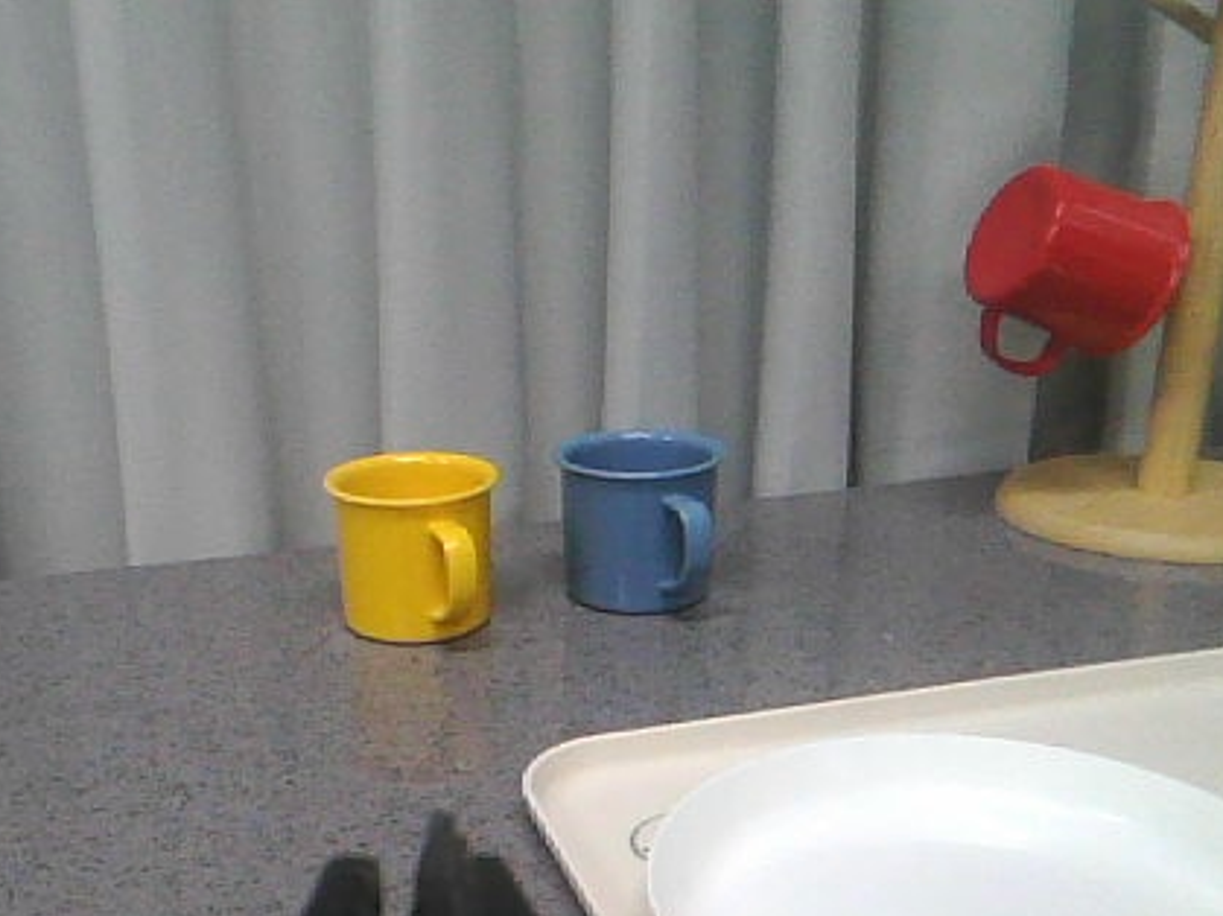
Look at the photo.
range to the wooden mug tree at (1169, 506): 72cm
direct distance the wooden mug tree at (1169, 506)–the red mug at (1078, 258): 15cm
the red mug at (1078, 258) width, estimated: 10cm
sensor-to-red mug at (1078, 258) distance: 66cm
